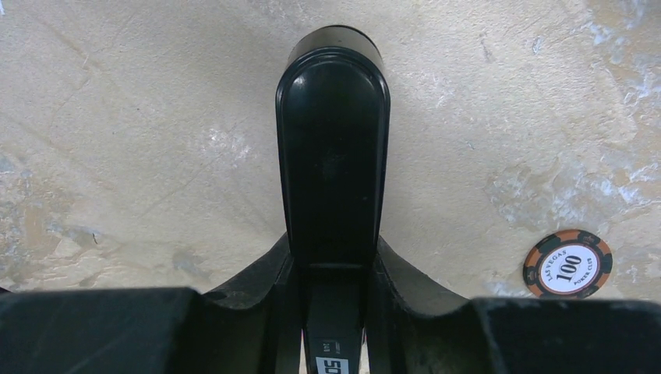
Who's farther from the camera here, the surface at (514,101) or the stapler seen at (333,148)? the surface at (514,101)
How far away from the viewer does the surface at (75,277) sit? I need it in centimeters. 18.0 centimeters
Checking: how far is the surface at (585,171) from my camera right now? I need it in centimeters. 14.8 centimeters
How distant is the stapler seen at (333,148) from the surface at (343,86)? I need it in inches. 0.6 inches
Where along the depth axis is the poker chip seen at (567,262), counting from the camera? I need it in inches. 6.3 inches
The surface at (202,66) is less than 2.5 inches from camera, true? nope
